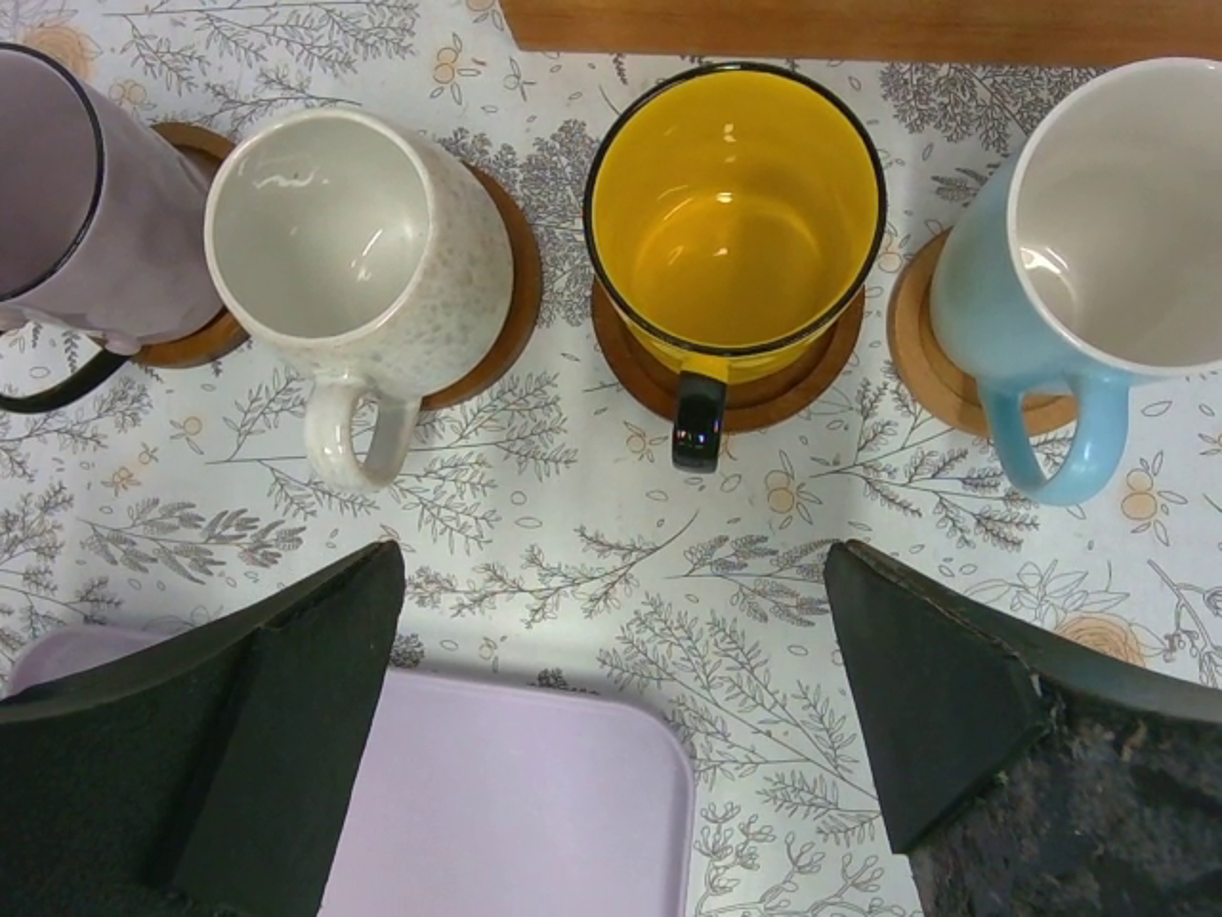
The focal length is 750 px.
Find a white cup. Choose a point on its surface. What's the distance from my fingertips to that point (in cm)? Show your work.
Where the fingertips would meet: pixel (614, 560), depth ≈ 14.9 cm
White cup: pixel (354, 241), depth ≈ 30.2 cm
Ahead = object depth - fingertip depth = 30.2 - 14.9 = 15.3 cm
Right of the fingertips ≈ -10.6 cm
Down from the fingertips ≈ -11.0 cm
Total distance = √(ahead² + right² + down²) = √(15.3² + (-10.6)² + (-11.0)²) = 21.6 cm
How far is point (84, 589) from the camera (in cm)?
34.1
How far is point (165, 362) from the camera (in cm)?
32.9
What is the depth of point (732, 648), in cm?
30.6
